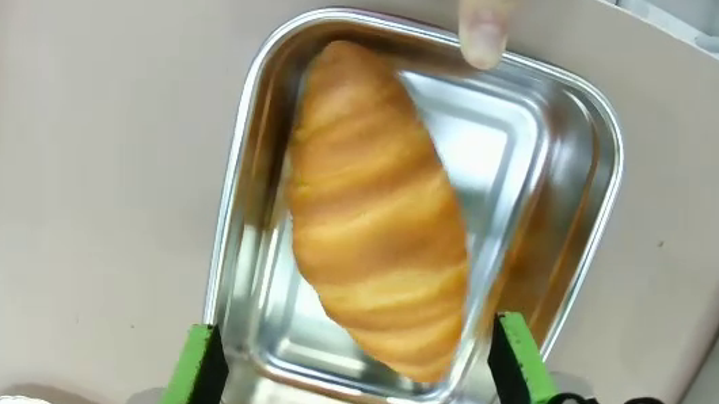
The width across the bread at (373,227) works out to 0.060 m.
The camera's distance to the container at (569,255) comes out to 0.164 m.
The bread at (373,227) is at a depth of 0.166 m.
